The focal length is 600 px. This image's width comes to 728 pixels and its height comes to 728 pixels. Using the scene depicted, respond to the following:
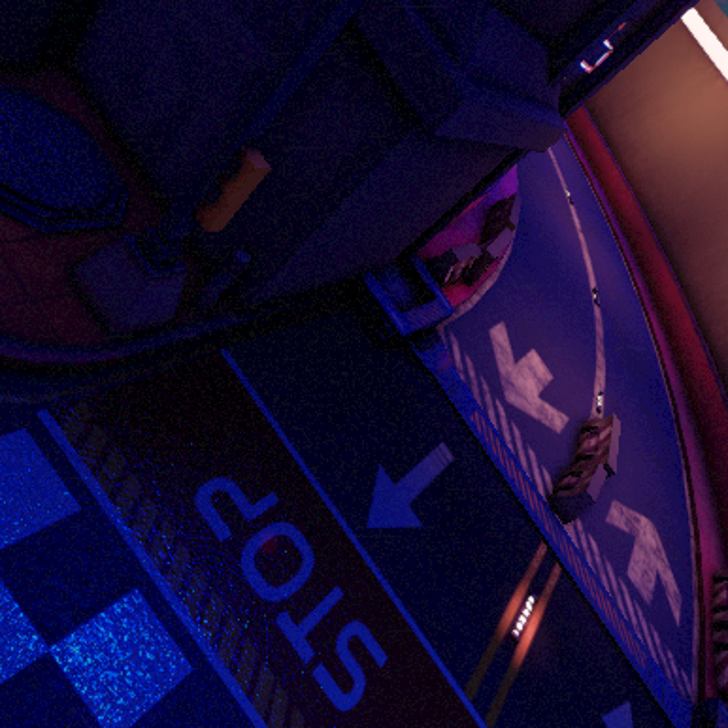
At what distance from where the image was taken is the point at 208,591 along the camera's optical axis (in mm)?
5899

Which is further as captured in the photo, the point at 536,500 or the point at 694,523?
the point at 694,523

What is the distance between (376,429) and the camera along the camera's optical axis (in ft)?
30.7

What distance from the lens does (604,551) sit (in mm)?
12596

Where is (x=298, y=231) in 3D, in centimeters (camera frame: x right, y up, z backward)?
(-77, 153, -752)

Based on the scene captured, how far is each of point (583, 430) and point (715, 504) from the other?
8574 millimetres

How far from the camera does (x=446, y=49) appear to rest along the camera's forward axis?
20.2 ft

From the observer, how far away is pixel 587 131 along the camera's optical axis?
3967 cm

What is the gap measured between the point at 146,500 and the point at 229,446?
1347 millimetres

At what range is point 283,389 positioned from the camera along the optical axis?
8.38 metres

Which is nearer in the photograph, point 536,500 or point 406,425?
point 406,425

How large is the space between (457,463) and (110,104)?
7.41 m

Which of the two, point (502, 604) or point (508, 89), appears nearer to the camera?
point (508, 89)

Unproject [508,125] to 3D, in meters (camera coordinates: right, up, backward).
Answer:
(1.70, 2.73, -7.49)

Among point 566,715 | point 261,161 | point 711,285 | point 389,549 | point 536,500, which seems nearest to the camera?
point 261,161

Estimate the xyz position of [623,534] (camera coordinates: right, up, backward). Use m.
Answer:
(6.12, -4.08, -13.75)

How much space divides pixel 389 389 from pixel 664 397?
17.2 meters

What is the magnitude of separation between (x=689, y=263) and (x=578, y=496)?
80.1 ft

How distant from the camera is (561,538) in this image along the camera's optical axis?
1140 centimetres

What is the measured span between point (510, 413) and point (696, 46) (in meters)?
33.8

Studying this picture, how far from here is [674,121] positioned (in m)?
36.1

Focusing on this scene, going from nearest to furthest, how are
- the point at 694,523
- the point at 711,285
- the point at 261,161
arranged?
1. the point at 261,161
2. the point at 694,523
3. the point at 711,285

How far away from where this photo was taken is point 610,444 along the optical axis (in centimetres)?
1385
